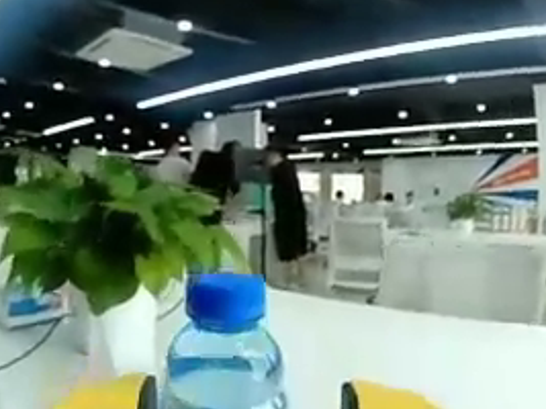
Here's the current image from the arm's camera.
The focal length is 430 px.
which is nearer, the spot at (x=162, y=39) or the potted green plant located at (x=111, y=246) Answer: the potted green plant located at (x=111, y=246)
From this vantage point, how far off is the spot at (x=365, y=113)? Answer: 5008 mm
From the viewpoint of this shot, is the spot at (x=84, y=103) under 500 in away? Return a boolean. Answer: true
